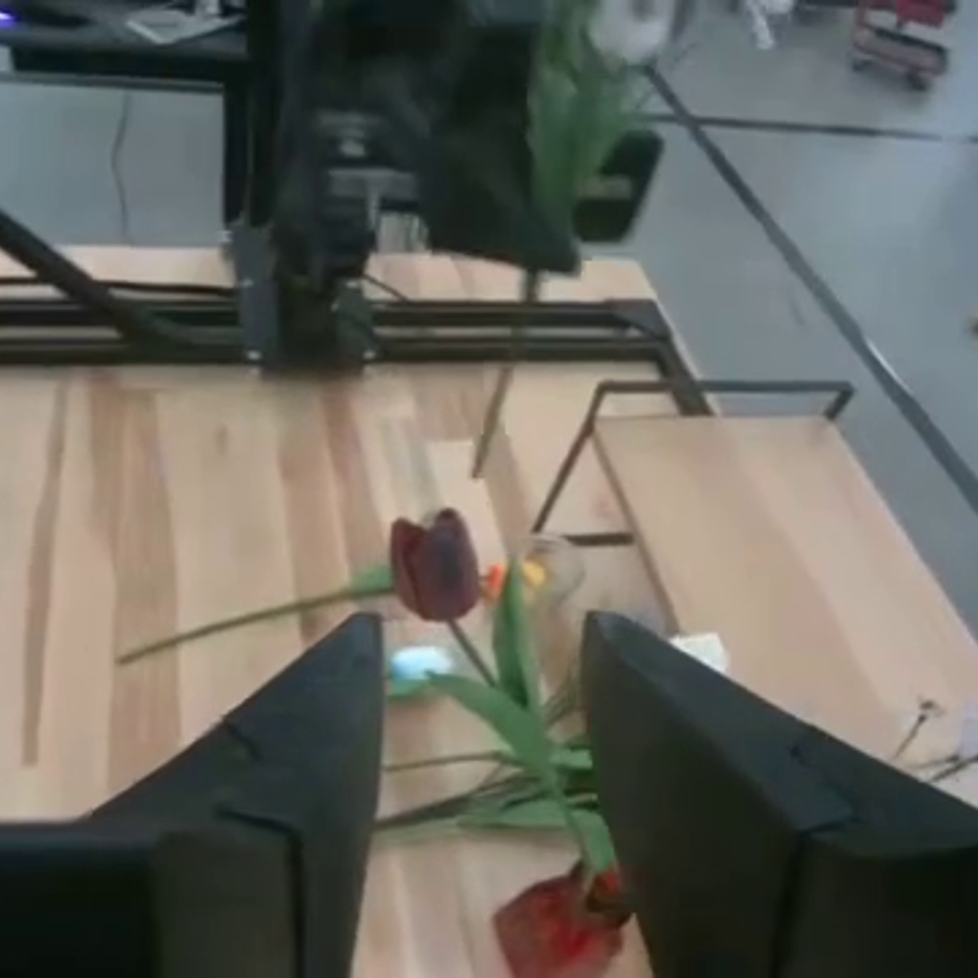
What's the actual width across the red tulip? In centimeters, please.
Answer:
3.5
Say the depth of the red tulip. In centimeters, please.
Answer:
36.2
